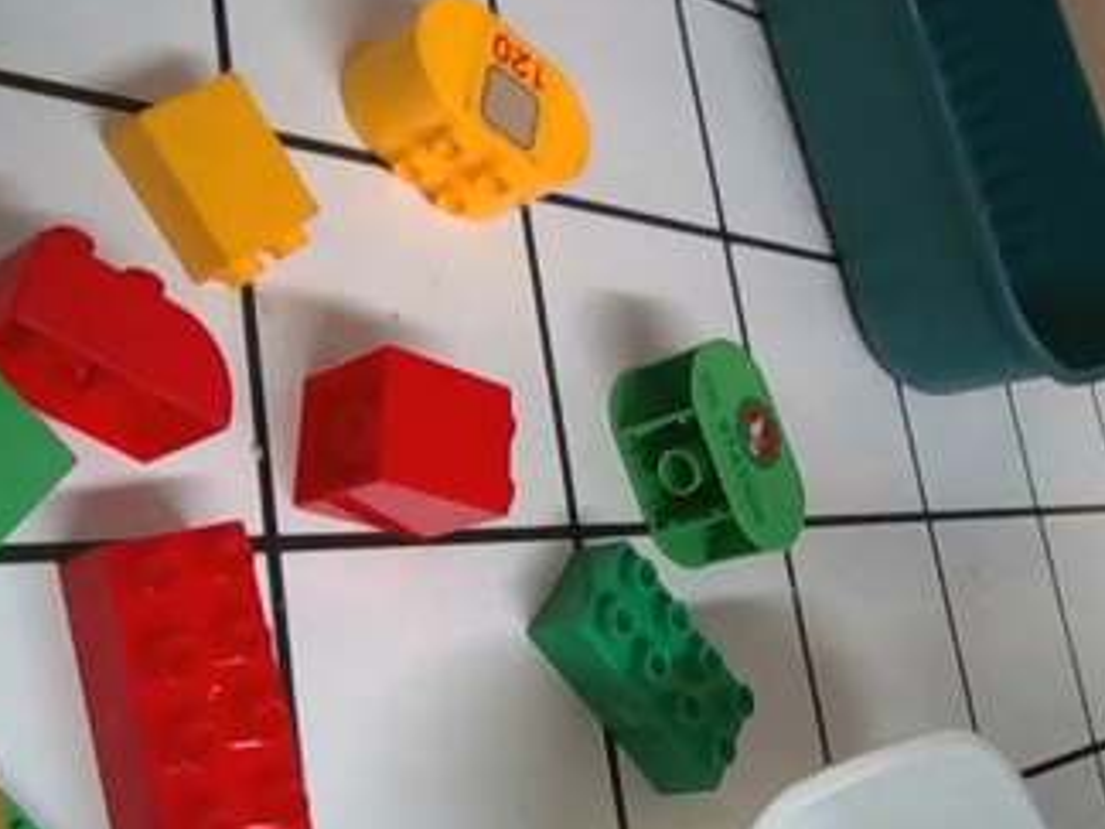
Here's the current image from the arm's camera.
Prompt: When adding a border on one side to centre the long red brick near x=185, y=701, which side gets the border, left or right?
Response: Left

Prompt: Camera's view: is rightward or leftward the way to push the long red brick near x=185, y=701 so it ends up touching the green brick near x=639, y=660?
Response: Rightward

